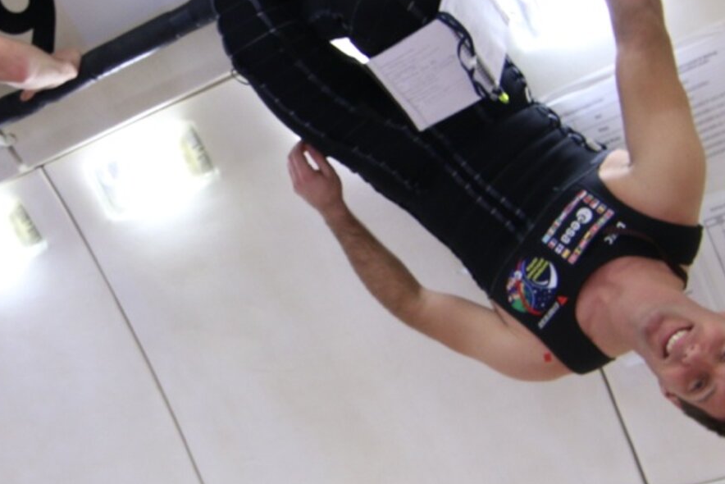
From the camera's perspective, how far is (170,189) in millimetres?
2800

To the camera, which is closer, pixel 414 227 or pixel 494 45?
pixel 494 45

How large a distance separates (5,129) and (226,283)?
0.74 m

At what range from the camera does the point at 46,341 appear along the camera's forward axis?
3.04 metres

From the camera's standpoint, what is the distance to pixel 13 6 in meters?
2.56

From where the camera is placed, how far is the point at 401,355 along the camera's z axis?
278 centimetres

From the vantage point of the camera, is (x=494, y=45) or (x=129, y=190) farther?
(x=129, y=190)

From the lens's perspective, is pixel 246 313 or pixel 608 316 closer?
pixel 608 316

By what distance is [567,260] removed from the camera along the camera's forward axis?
2195mm

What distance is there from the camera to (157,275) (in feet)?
9.50

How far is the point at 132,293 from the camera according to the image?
2932 mm

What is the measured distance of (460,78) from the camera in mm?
2226

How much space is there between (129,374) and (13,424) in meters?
0.47

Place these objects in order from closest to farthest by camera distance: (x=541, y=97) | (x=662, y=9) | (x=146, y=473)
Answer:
(x=662, y=9)
(x=541, y=97)
(x=146, y=473)

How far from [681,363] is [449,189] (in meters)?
0.61

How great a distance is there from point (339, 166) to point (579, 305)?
79cm

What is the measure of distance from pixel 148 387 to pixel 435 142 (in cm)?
120

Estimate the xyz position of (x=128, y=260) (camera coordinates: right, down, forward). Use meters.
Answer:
(-0.67, 0.05, 2.90)

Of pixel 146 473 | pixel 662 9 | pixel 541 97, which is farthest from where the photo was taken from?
pixel 146 473

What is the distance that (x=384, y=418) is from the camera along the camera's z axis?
2824mm

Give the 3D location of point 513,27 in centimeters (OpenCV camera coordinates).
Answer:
(35, -50, 251)

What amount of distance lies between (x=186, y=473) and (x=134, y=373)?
34cm

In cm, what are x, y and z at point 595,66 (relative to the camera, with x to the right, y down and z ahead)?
(53, -40, 250)
